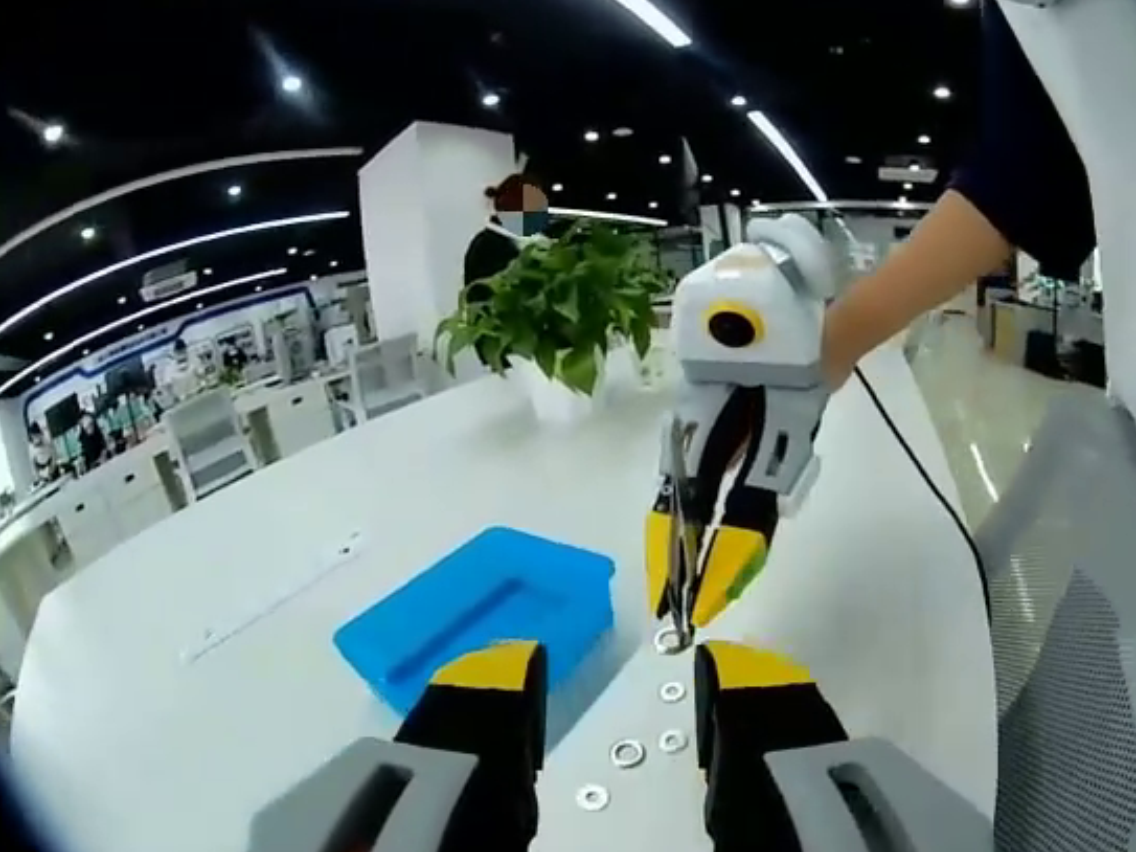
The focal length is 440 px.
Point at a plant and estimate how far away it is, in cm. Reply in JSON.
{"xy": [574, 296], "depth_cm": 59.9}
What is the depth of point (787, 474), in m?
0.193
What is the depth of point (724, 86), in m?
2.778
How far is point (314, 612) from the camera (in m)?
0.318
